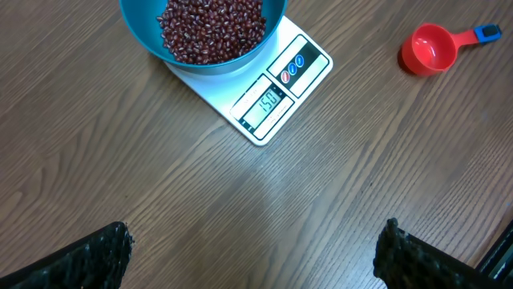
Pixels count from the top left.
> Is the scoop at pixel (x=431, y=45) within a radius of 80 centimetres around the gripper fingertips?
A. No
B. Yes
B
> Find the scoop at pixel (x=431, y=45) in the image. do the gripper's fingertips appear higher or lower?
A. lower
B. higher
A
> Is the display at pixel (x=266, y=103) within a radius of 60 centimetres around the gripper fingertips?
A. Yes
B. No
A
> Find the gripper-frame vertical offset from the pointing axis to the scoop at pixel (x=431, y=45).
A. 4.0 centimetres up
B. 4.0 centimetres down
A
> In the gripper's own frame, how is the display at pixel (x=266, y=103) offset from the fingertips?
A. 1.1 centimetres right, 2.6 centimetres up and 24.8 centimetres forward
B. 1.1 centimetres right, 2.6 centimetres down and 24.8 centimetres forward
B
